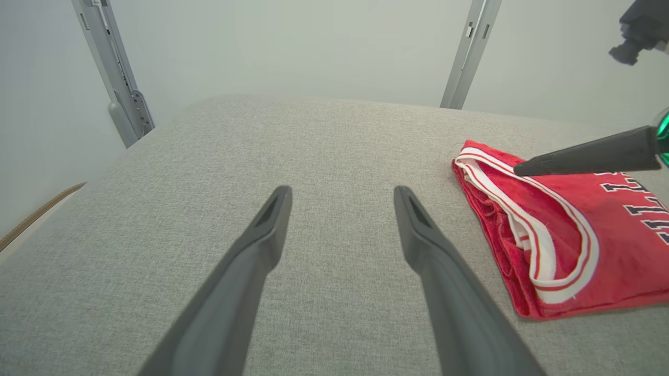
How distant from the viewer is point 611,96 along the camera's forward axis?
2.397ft

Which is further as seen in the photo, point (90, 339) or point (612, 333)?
point (612, 333)

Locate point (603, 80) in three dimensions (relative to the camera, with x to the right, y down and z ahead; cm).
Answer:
(79.6, -29.5, 70.6)

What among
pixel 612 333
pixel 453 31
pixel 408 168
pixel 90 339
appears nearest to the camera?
pixel 90 339

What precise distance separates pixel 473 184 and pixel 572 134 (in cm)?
32.8

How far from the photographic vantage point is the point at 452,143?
351 millimetres

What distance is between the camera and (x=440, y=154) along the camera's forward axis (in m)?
0.33

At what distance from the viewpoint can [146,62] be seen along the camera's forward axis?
739 mm

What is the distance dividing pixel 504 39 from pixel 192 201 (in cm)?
83.2

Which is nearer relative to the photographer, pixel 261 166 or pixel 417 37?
pixel 261 166

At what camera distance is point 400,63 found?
0.72 metres

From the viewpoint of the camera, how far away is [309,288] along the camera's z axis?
19.2cm

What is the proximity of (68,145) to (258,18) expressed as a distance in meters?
0.55

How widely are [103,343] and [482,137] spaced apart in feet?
1.51

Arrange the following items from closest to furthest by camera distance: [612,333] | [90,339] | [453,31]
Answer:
[90,339] < [612,333] < [453,31]

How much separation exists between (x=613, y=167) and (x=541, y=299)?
0.10 metres

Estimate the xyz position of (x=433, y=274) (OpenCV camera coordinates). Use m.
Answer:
(0.028, 0.027, 0.072)

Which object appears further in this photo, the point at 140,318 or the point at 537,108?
the point at 537,108

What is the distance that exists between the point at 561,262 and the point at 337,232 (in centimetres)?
17.6

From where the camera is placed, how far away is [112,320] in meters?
0.16

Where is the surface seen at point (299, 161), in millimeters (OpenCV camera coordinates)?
(-40, -22, 300)

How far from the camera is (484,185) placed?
0.25m

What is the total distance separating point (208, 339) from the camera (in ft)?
0.18
